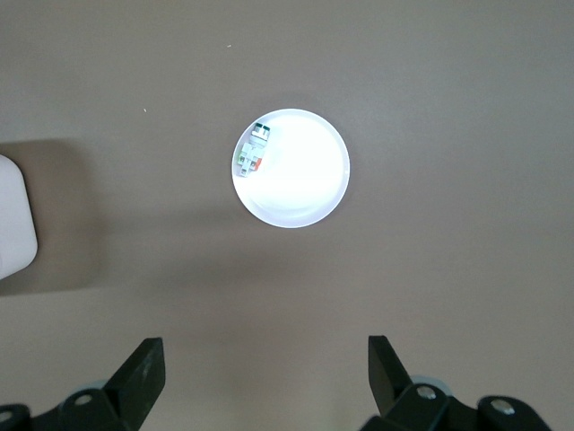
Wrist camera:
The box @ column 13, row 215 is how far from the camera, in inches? 21.1 inches
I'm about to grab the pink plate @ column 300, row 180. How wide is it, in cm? 18.6 centimetres
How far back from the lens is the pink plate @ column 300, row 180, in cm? 56.1 centimetres
